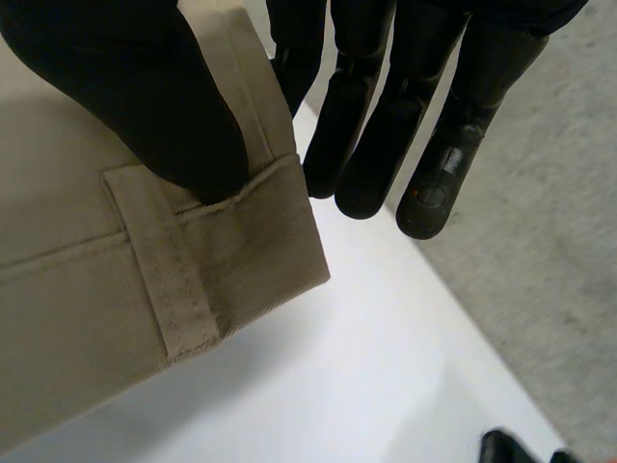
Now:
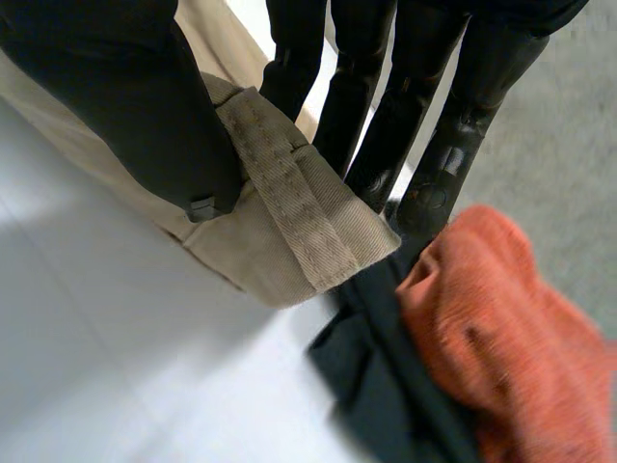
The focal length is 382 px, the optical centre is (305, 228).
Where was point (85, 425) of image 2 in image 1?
out of view
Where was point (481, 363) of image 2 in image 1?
out of view
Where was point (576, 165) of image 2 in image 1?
out of view
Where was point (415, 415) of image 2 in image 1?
out of view
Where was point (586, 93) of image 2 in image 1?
out of view
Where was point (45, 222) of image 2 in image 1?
out of view
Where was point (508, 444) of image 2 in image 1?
out of view
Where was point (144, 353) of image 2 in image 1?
out of view
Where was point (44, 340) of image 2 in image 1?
out of view
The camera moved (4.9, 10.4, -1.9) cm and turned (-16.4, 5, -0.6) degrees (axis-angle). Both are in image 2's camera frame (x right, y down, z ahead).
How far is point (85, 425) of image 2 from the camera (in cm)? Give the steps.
Match in image 1: out of view, so can't triangulate
Depth by eye ≈ 13.5 cm
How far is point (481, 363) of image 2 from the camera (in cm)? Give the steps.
Match in image 1: out of view, so can't triangulate
Depth by eye ≈ 19.4 cm
